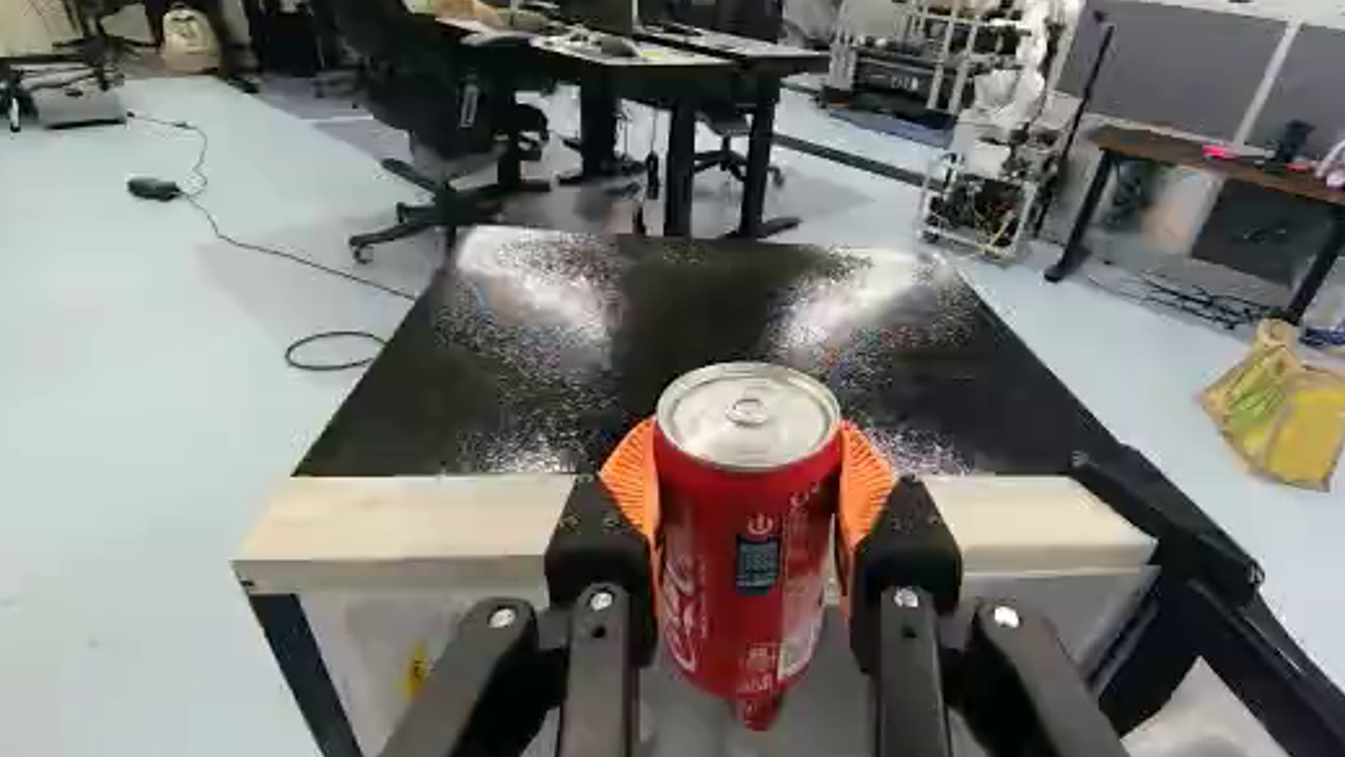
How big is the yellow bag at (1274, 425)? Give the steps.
Actual span ≈ 32.6 cm
Edge pixels: (1247, 463), (1317, 367)
Span in the image = sqrt((1317 - 1247)^2 + (463 - 367)^2) = 119 px
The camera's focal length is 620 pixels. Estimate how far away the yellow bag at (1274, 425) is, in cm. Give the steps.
Depth = focal length * actual span / span in the image = 620 * 32.6 / 119 = 169.8 cm
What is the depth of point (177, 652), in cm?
95.2
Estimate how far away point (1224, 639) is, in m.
0.299
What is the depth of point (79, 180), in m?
2.486
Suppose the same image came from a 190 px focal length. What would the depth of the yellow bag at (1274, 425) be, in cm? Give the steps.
Depth = focal length * actual span / span in the image = 190 * 32.6 / 119 = 52.1 cm
